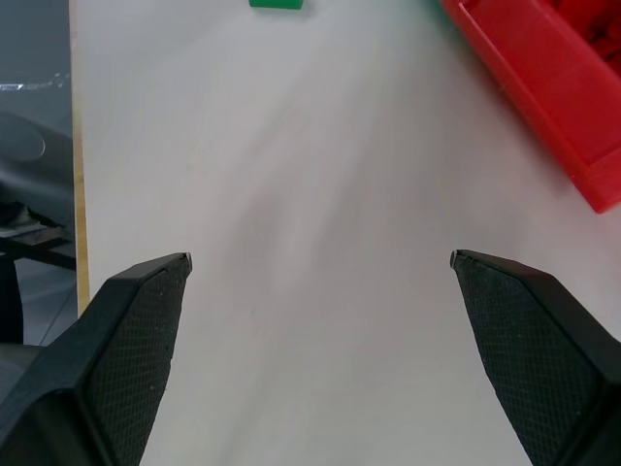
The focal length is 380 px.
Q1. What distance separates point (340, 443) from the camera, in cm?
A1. 12.5 centimetres

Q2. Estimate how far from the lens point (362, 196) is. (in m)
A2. 0.168 metres

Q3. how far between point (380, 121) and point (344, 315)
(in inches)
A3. 3.8 inches

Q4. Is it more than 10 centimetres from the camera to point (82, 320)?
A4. no

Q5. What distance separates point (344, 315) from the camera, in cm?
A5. 14.5 centimetres

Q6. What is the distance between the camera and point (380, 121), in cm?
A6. 18.6 centimetres

